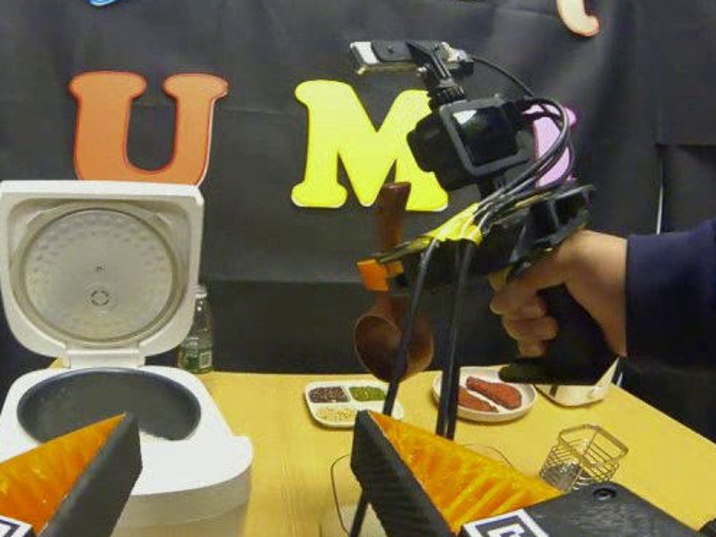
[request] Depth reading at the point at x=78, y=68 in cm?
[reply] 66.4
[request] Determine whether the point at x=133, y=133 is positioned at a distance of less than 60 centimeters from the camera.
[reply] No.
[request] camera to the point at x=221, y=199 distance pls
Answer in cm.
[reply] 79.8
[request] What's the 3D distance the point at x=221, y=199 to the point at x=78, y=68 in cm?
[reply] 40.6
[request] Which of the point at x=576, y=280 and the point at x=210, y=159 is the camera farther from?
[reply] point at x=210, y=159
[request] distance camera the point at x=181, y=194
Answer in cm.
[reply] 43.0
[request] How far away does the point at x=205, y=449 sit from the point where this was shot in cm?
[reply] 31.3
